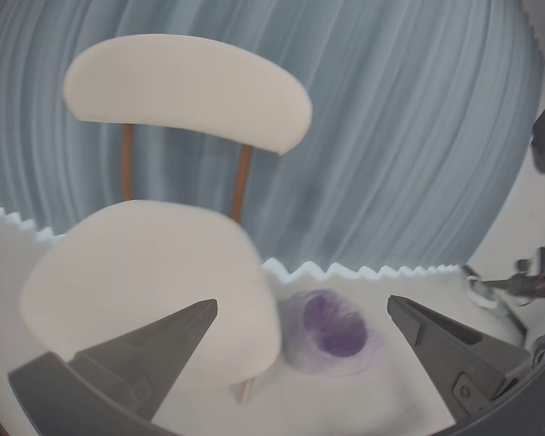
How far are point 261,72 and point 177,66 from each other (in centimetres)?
16.9

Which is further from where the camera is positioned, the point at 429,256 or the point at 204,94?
the point at 429,256

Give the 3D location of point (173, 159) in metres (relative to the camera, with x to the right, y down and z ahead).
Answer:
(-0.303, -0.172, 0.515)

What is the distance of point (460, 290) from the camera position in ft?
3.392

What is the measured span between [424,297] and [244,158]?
1382 millimetres

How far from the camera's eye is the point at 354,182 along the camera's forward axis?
0.734 m

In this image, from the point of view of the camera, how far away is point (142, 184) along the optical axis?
1.740 feet

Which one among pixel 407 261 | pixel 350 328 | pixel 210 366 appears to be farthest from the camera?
pixel 407 261

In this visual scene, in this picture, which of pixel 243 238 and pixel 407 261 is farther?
pixel 407 261

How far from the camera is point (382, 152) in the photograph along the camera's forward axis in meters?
0.621

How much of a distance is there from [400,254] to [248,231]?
92.1 cm

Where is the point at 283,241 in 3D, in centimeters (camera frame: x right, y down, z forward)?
(4.9, 10.7, 83.5)

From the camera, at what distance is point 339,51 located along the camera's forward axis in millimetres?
430

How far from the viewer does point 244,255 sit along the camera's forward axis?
1.160ft

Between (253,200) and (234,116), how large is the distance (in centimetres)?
36.8

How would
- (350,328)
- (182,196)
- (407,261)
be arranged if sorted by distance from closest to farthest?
(350,328), (182,196), (407,261)

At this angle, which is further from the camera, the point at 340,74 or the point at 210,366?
the point at 340,74

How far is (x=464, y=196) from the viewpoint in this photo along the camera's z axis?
77.9 cm

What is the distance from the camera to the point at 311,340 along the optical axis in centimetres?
41.9

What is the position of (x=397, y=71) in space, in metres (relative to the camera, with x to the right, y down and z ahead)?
(0.466, -0.572, 0.480)

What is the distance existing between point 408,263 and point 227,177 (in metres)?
1.237

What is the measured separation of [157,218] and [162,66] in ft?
1.006

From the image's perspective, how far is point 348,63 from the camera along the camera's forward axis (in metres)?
0.464
